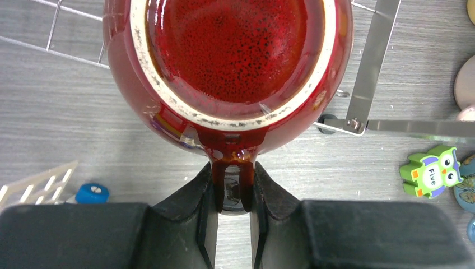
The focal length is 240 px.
Looking at the green owl block at (431, 174) and the red mug at (228, 66), what sits nearer the lens is the red mug.
The span of the green owl block at (431, 174) from edge to edge is 2.7 inches.
